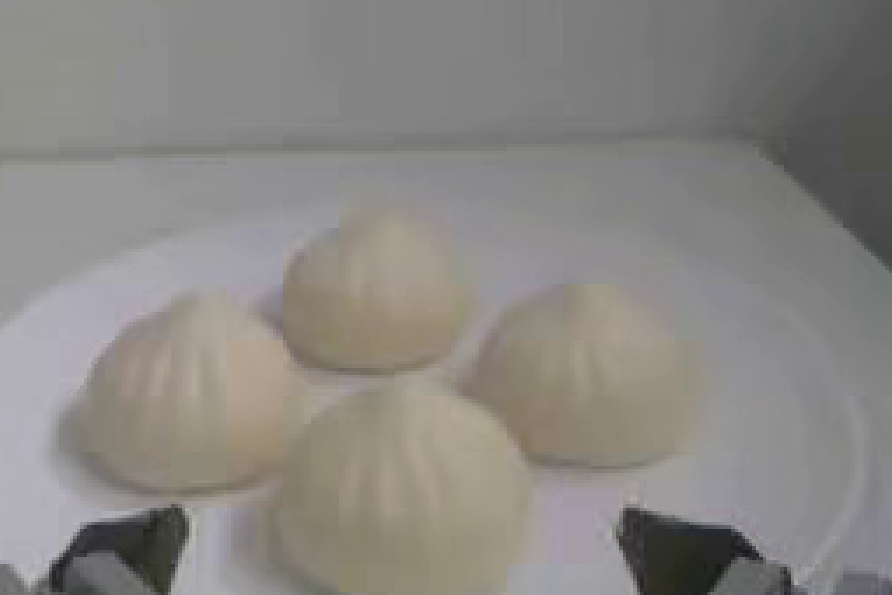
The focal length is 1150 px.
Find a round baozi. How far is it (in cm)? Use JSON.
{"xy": [194, 379], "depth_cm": 37.8}
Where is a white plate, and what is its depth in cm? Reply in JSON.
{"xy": [771, 467], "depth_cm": 39.2}
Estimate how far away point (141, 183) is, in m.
0.678
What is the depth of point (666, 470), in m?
0.391
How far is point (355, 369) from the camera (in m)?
0.452
